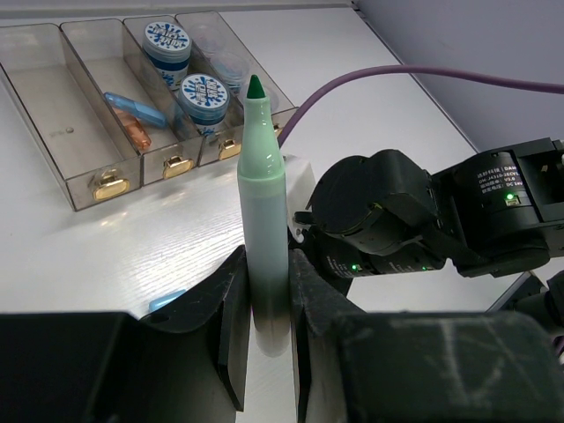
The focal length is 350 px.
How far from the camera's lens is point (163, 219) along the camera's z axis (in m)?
0.417

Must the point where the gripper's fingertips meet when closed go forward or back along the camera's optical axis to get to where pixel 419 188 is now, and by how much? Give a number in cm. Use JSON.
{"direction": "forward", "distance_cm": 7.3}

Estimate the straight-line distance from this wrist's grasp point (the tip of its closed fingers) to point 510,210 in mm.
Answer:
165

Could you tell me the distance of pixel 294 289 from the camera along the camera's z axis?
0.097 meters

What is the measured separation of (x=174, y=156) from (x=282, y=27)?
0.442 metres

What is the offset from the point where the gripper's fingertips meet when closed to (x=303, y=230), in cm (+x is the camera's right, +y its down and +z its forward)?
(2.3, -0.4, 16.4)

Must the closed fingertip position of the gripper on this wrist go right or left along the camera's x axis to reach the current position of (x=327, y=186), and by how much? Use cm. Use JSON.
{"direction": "right", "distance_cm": 3.6}

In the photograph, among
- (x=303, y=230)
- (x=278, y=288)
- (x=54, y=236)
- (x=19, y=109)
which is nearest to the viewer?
(x=278, y=288)

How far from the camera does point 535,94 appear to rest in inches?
26.15

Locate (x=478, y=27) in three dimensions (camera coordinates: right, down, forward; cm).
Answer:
(40.1, -38.9, 70.2)

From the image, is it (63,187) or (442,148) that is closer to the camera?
(63,187)

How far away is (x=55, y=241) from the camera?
363 millimetres

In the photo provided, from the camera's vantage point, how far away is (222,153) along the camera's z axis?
461 mm

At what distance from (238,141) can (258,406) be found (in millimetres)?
323

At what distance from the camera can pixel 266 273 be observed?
0.113 metres

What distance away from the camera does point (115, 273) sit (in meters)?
0.369

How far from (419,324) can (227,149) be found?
446 millimetres

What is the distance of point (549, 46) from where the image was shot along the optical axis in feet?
2.053

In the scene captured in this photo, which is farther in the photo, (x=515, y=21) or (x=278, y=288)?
(x=515, y=21)

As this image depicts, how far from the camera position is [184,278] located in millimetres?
393

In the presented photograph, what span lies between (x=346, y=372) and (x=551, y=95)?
0.829m

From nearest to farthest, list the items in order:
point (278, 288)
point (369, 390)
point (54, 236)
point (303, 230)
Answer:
point (369, 390), point (278, 288), point (303, 230), point (54, 236)

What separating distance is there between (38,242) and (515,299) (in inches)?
26.53

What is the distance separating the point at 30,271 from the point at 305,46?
23.95 inches

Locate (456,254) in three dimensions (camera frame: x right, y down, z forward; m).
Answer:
(0.120, 0.026, 0.240)

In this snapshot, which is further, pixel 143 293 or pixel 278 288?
pixel 143 293

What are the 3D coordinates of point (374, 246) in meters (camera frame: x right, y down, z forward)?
(0.062, 0.021, 0.240)
